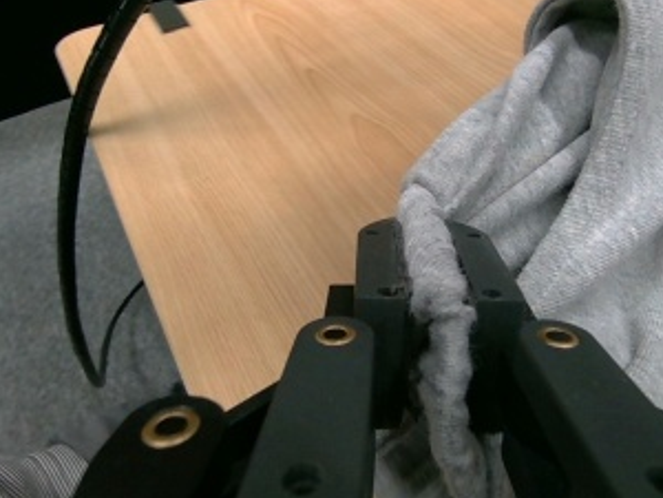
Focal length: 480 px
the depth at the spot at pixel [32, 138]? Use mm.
roughly 1248 mm
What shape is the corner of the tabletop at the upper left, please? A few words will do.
Rounded
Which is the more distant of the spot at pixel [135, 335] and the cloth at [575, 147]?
the spot at pixel [135, 335]
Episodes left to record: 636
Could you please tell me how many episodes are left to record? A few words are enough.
636 episodes
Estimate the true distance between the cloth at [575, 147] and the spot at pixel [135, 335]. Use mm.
roughly 879 mm
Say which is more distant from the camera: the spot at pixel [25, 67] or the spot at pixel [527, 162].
the spot at pixel [25, 67]
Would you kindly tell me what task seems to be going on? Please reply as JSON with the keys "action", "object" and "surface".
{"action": "gripping, perhaps to fold or move", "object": "grey fabric item", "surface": "wooden tabletop"}
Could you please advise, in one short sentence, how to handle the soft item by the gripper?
Hold it firmly but gently, and move it slowly so that it doesn't snag or stretch.
